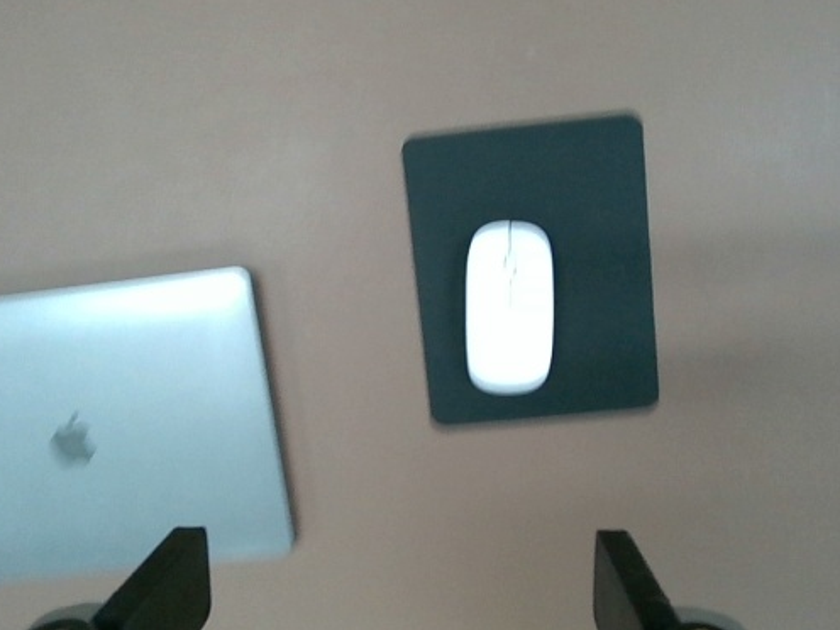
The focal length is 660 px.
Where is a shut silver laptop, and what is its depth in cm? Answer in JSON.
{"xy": [82, 410], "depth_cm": 47.9}
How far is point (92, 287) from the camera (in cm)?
46.8
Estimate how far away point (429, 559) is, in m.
0.493
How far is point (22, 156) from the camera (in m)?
0.459
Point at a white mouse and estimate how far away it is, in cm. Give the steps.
Pixel: (508, 305)
Opposite edges: (466, 308), (552, 308)
Apparent size = 552 - 466 = 86 px
Real size ≈ 5.8 cm
Depth = focal length × real size / apparent size = 660 × 5.8 / 86 = 44.5 cm
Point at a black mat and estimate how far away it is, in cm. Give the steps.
Pixel: (590, 188)
Opposite edges: (520, 126), (547, 416)
Apparent size = √((547 - 520)² + (416 - 126)²) = 291 px
Real size ≈ 20.4 cm
Depth = focal length × real size / apparent size = 660 × 20.4 / 291 = 46.3 cm
